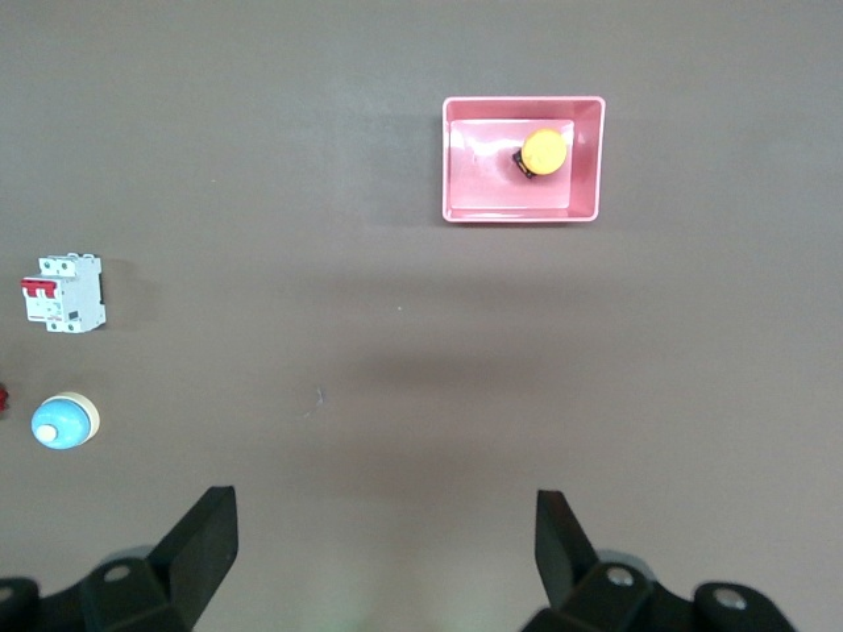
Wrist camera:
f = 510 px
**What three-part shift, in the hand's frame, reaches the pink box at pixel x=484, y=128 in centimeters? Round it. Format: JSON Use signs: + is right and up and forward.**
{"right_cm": 7, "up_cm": 21, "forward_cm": 38}

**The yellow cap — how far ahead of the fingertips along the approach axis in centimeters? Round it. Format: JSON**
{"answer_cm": 30}

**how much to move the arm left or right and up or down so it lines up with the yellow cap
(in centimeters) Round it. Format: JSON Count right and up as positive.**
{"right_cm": 12, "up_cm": 17}

